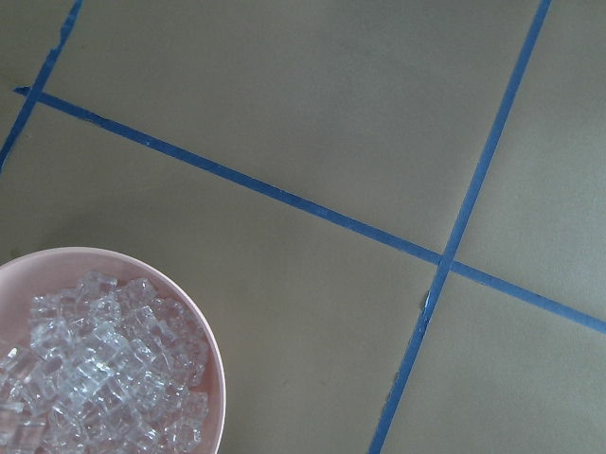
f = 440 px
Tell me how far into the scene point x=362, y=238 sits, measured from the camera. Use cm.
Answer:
39.4 cm
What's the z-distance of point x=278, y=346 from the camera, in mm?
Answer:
383 mm
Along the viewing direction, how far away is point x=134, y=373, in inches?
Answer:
13.2 in
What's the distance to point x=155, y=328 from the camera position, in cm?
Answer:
34.3 cm
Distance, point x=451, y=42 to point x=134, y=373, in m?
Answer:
0.401 m
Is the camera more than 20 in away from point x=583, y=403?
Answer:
No
